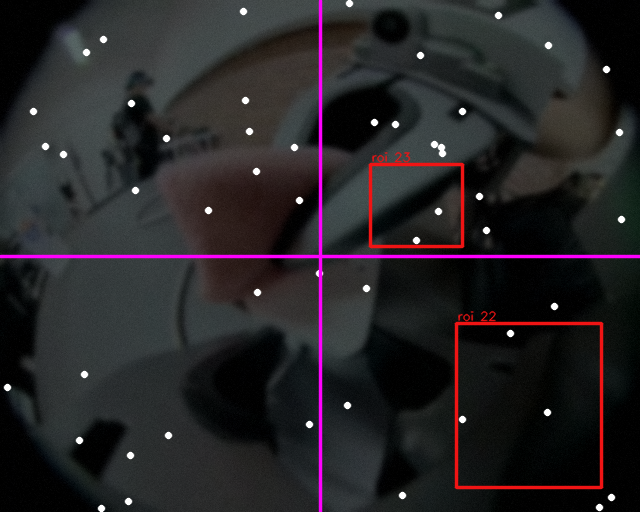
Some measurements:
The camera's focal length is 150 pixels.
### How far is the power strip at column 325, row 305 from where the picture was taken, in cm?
9.5 cm

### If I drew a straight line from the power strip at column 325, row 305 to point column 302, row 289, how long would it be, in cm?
1.9 cm

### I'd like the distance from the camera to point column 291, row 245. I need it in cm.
6.9 cm

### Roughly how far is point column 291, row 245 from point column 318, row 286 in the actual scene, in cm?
4.6 cm

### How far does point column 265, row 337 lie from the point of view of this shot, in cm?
6.0 cm

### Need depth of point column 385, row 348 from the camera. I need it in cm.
4.9 cm

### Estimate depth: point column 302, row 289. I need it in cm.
10.1 cm

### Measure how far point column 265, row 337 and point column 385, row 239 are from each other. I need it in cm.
18.4 cm

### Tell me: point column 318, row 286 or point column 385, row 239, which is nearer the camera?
point column 318, row 286

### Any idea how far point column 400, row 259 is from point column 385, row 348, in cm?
14.6 cm

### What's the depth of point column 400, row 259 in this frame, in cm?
17.1 cm

